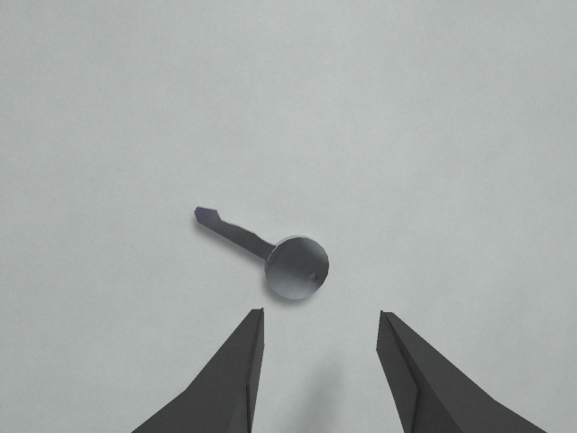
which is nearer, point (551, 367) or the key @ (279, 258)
the key @ (279, 258)

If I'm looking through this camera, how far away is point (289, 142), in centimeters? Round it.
11 cm

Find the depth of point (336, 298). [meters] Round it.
0.13 m

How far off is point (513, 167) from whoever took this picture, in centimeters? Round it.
13 cm

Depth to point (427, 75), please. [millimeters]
115 mm

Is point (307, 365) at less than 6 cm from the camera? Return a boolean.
false

